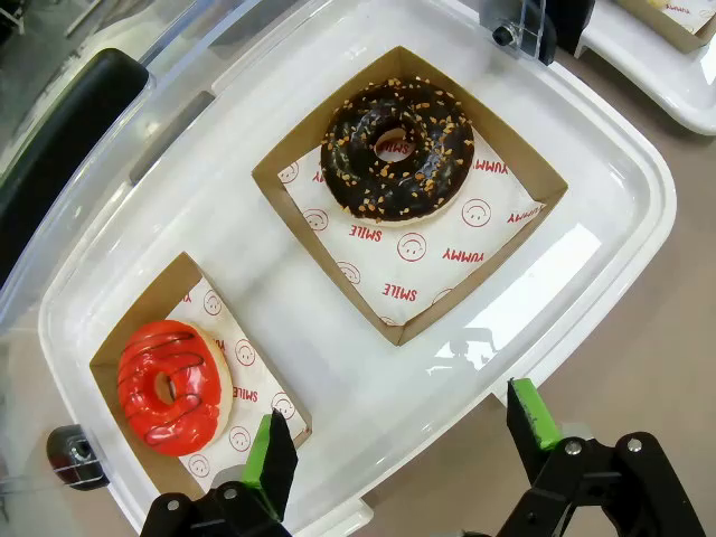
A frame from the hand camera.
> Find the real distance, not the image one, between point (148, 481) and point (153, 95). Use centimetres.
28.6 cm
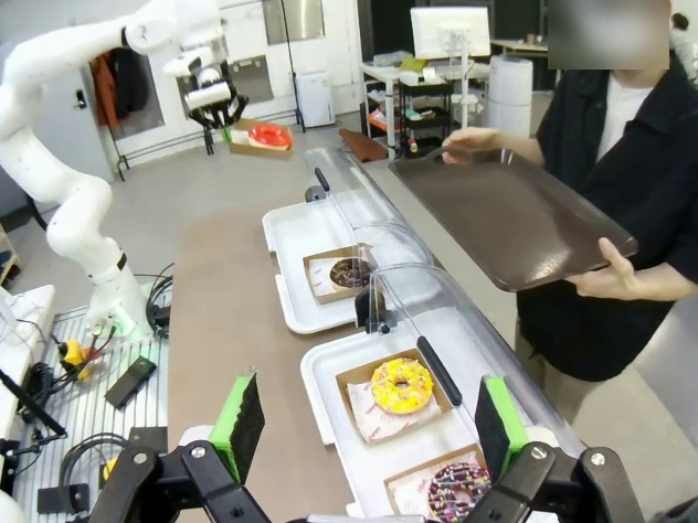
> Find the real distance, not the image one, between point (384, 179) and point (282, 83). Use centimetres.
191.4 cm
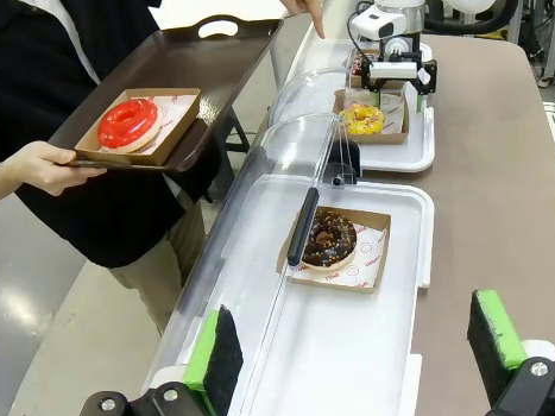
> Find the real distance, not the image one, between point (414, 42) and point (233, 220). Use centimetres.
41.3 cm
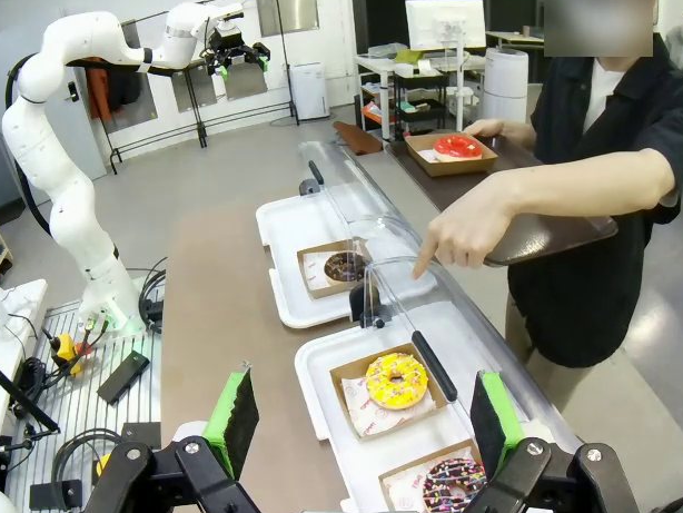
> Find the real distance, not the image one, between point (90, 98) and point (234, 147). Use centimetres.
171.0 cm
